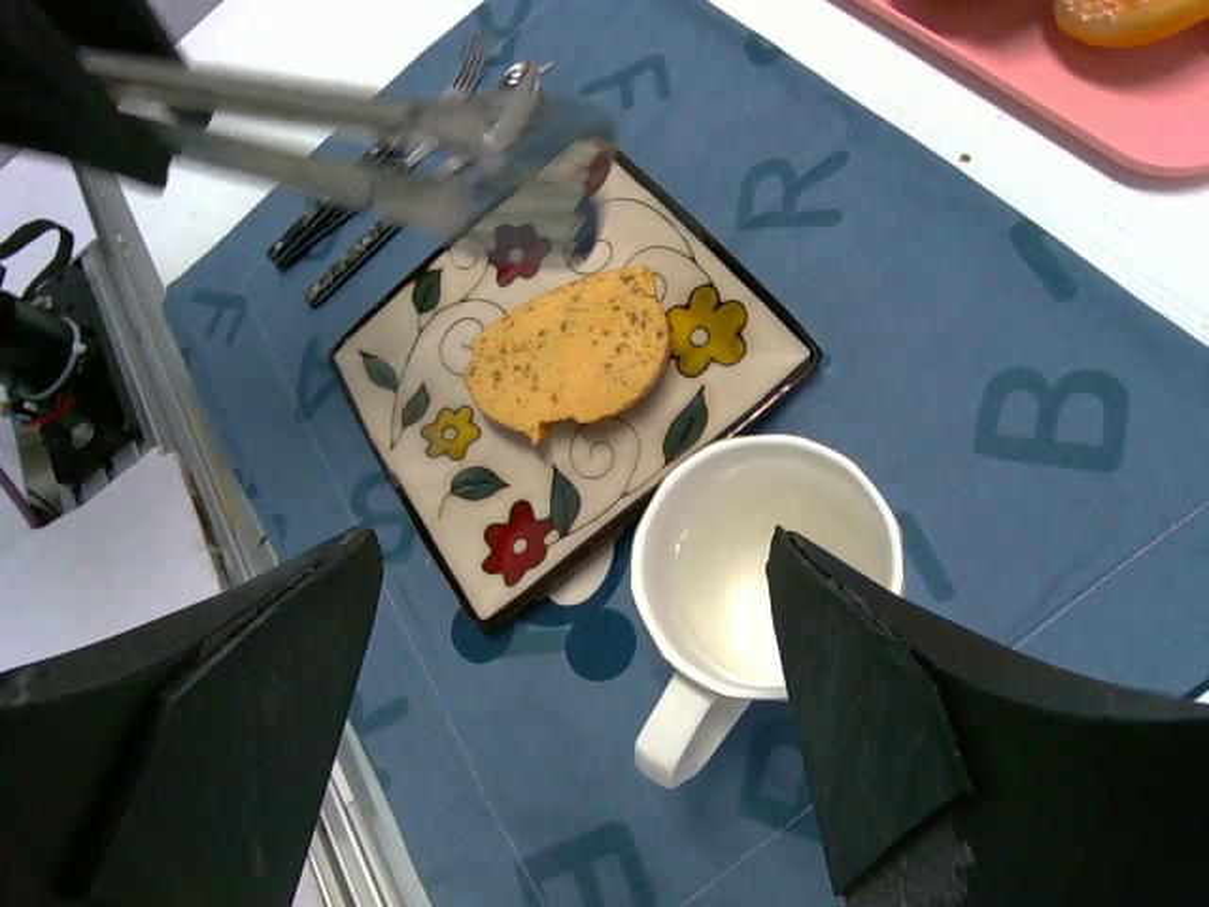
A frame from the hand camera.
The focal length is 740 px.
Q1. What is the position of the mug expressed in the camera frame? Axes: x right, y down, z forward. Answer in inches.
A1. 1.3, 1.0, 10.0

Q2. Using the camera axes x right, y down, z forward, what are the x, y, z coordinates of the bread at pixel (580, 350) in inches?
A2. -0.5, -2.2, 14.6

